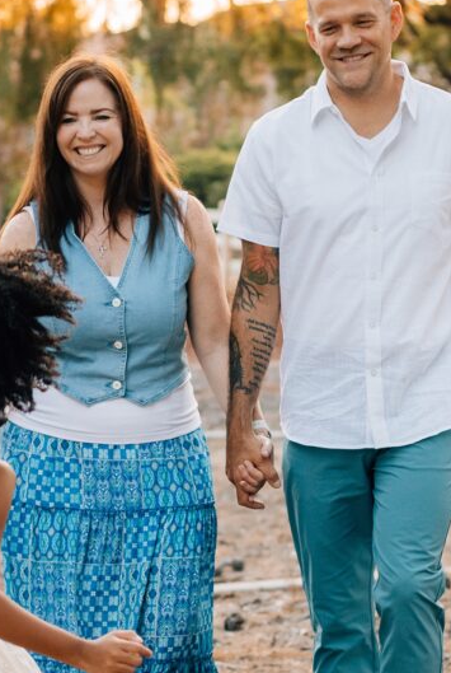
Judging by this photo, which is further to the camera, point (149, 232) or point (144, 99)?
point (144, 99)

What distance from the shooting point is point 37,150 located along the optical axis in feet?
13.9

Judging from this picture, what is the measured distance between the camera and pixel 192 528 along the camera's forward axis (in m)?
4.11

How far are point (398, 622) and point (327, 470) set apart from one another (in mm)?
416

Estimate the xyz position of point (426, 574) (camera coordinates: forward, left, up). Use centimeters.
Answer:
(388, -47, -56)

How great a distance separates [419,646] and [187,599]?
0.59 m

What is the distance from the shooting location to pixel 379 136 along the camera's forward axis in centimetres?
400

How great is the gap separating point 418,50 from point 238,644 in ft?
91.5

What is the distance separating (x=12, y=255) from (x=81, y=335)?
33.3 inches

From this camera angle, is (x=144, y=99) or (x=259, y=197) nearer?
(x=259, y=197)

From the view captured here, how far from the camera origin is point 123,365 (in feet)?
13.5

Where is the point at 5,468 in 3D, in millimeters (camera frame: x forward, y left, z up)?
(2995, 399, -240)

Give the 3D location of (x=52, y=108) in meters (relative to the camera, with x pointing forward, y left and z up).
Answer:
(4.20, 0.44, 0.57)

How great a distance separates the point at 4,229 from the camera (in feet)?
13.8

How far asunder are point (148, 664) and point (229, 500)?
18.6ft

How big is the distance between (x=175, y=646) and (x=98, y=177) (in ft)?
3.93

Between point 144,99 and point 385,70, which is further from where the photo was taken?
point 144,99

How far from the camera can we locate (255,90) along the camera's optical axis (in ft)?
75.1

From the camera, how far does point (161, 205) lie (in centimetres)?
423

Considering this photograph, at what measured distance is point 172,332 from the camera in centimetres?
417

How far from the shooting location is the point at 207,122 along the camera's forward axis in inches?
1268
